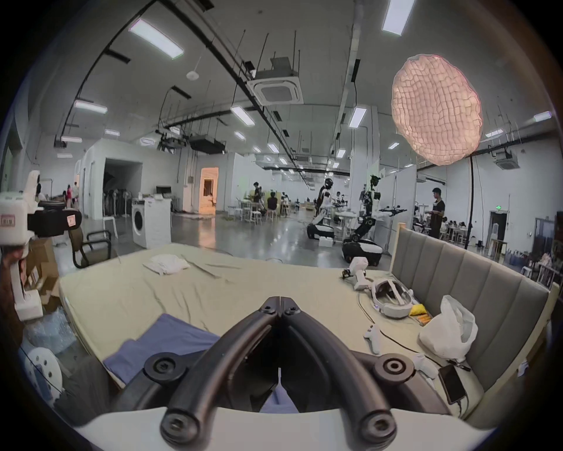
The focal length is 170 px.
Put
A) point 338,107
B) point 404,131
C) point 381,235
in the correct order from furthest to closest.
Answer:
1. point 338,107
2. point 381,235
3. point 404,131

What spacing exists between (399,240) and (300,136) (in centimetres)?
865.6

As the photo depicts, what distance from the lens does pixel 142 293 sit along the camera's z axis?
0.562 m

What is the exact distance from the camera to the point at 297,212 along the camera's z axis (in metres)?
7.587

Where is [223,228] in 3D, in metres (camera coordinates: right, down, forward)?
(-1.748, 0.076, 4.776)

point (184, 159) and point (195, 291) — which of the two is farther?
point (184, 159)

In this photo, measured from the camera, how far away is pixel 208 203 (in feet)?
24.683

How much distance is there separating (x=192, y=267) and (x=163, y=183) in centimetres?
785.3

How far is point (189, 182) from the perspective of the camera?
729.1cm

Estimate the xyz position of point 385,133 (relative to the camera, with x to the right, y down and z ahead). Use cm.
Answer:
(483.6, -429.1, 602.7)

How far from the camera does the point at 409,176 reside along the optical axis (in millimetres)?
2270

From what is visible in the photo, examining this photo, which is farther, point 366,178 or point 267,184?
point 267,184

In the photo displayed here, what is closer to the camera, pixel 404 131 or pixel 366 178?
pixel 404 131

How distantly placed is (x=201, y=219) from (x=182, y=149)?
421.6 centimetres

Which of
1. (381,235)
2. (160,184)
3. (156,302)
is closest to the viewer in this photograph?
(156,302)

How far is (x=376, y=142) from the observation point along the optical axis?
530.1cm

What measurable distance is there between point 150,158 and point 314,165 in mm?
7969

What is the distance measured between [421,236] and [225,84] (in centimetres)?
695.3

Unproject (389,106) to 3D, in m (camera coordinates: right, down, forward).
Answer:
(4.297, -4.744, 4.591)

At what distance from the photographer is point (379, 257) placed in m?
2.485

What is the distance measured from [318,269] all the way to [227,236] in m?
3.126

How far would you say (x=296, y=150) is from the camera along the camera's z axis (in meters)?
8.309

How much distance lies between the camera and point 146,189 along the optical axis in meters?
5.618
